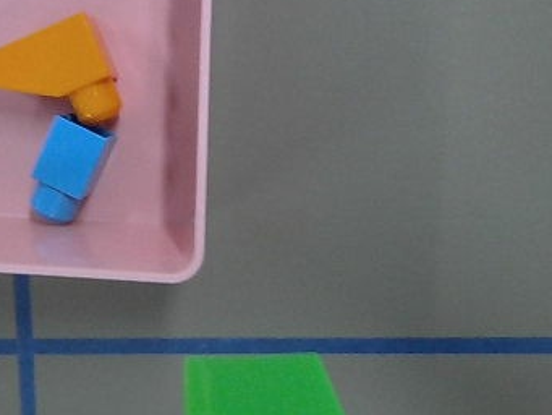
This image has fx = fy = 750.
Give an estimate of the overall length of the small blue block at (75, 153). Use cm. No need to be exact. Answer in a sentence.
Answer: Along its longest axis, the small blue block at (75, 153) measures 6 centimetres.
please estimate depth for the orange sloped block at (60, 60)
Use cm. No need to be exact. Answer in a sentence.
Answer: The distance from the camera to the orange sloped block at (60, 60) comes out to 41 centimetres.
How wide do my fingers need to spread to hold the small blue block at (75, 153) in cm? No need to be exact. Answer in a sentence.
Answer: The estimated width of the small blue block at (75, 153) is 3 centimetres.
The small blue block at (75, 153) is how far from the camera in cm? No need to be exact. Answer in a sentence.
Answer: Along the camera's viewing axis, the small blue block at (75, 153) is 41 centimetres out.
